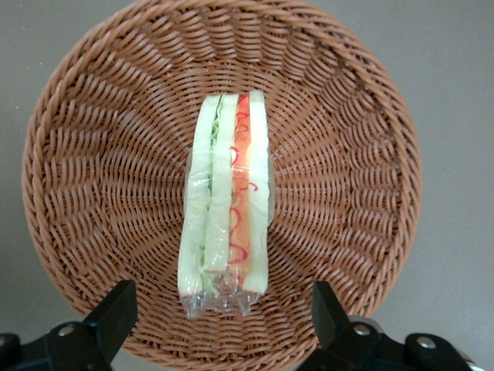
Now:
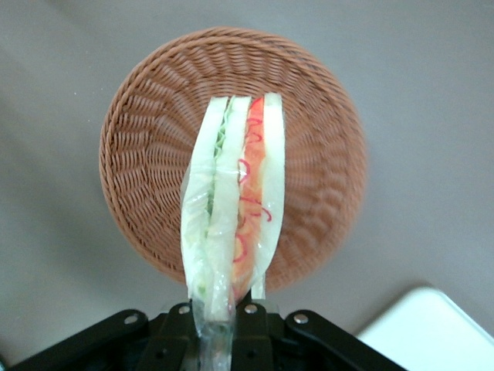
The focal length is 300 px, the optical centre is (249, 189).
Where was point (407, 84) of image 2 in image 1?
[460, 99]
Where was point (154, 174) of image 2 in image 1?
[112, 193]
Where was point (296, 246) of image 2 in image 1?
[308, 306]
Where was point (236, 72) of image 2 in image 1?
[243, 59]
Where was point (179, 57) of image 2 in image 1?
[163, 24]
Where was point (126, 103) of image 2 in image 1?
[73, 85]
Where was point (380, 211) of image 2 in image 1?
[413, 259]
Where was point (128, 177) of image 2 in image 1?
[70, 196]
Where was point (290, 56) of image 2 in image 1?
[330, 38]
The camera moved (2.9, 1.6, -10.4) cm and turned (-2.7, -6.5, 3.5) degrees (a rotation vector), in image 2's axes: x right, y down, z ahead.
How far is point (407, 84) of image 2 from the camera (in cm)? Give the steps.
Same point in image 1: (460, 99)
Lens distortion: small
With the camera's turn undone = (460, 99) rotated by (2.7, 6.5, -3.5) degrees = (513, 59)
Disparity in x = 513 - 407 = 106 px
Pixels from centre = 513 - 249 = 264 px
Depth = (focal length × move right - pixels from centre × move ahead) / disparity = (300 × 2.9 - 264 × (-10.4)) / 106 = (870 - (-2745.6)) / 106 = 3615.6 / 106 = 34.1 cm
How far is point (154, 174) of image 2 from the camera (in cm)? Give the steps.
Same point in image 1: (112, 193)
Lens distortion: small
With the camera's turn undone = (112, 193) rotated by (2.7, 6.5, -3.5) degrees = (151, 186)
Disparity in y = 186 - 174 = 12 px
Pixels from centre = 186 - 189 = -3 px
Depth = (focal length × move down - pixels from centre × move ahead) / disparity = (300 × 1.6 - (-3) × (-10.4)) / 12 = (480 - 31.2) / 12 = 448.8 / 12 = 37.4 cm
